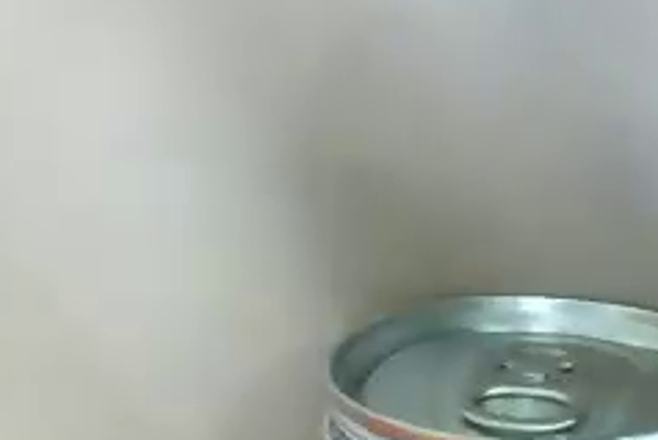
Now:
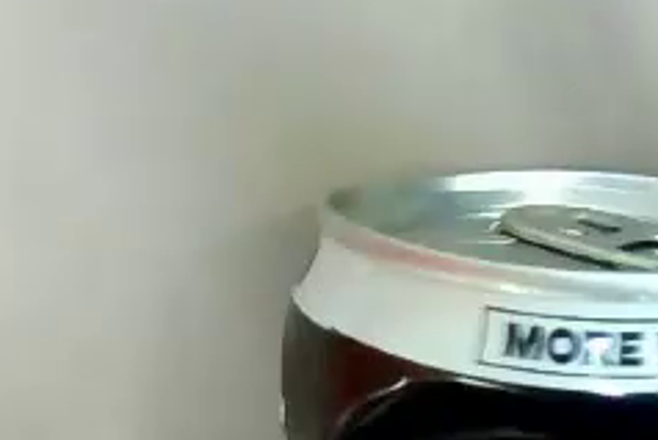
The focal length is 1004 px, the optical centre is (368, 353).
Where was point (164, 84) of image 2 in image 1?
[36, 331]
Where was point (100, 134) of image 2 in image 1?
out of view
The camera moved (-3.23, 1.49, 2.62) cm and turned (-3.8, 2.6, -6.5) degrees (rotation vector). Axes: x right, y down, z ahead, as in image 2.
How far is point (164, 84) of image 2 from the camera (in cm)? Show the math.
Same point in image 1: (36, 331)
Lens distortion: too large to triangulate
Depth ≈ 12.6 cm
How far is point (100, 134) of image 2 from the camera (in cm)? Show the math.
Same point in image 1: out of view, so can't triangulate
Depth ≈ 12.9 cm
